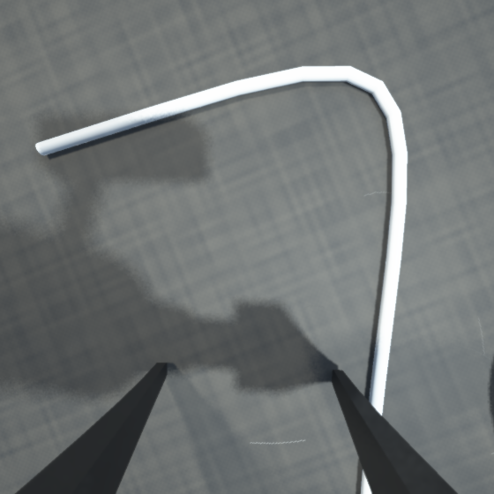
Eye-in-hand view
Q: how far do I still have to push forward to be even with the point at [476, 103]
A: 15 millimeters
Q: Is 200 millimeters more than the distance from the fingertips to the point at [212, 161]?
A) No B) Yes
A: B) Yes
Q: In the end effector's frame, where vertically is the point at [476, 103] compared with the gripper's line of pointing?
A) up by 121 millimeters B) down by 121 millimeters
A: A) up by 121 millimeters
